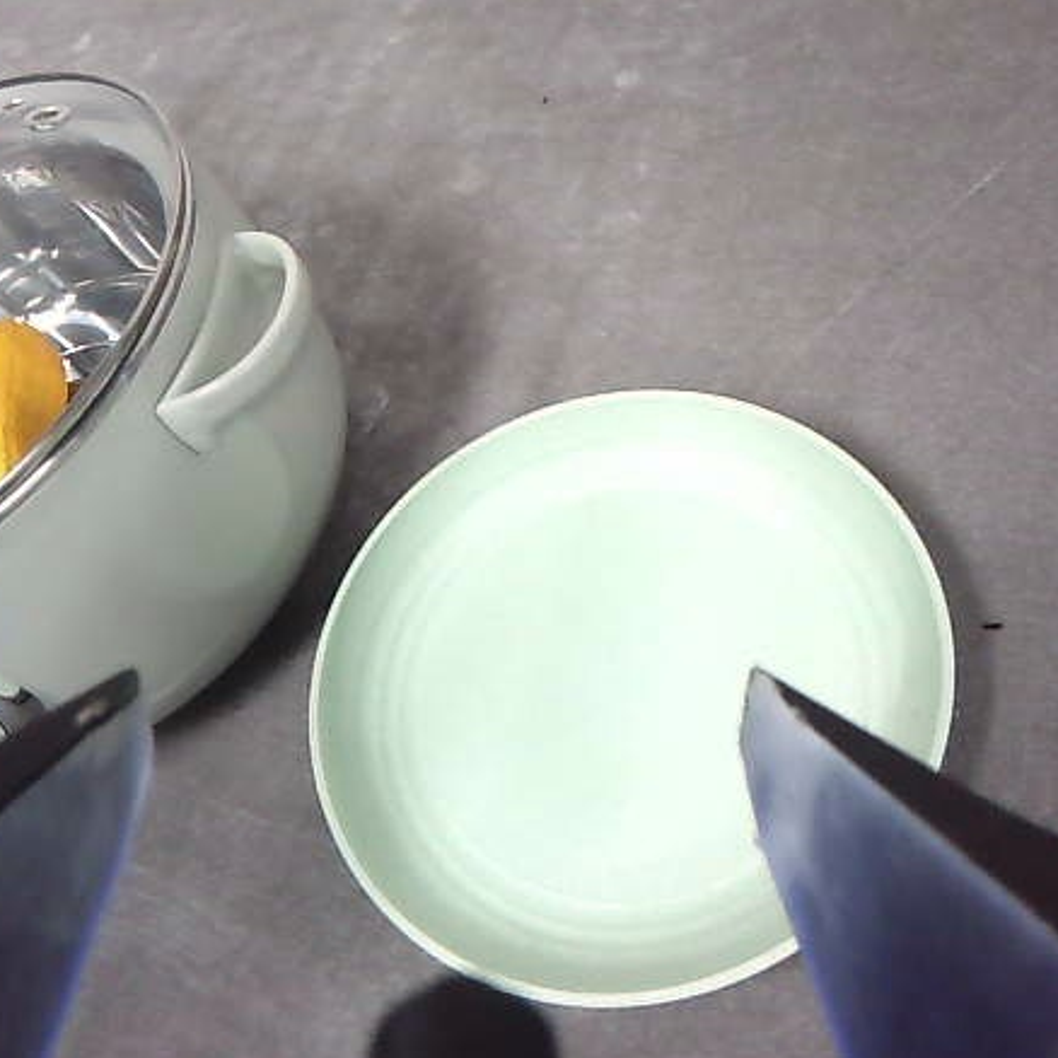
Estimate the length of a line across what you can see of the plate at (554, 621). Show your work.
True size: about 19.8 cm
Edges: (424, 948), (819, 435)
Apparent size = sqrt((819 - 424)^2 + (948 - 435)^2) = 647 px
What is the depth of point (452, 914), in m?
0.326
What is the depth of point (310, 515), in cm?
39.7
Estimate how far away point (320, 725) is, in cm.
36.1
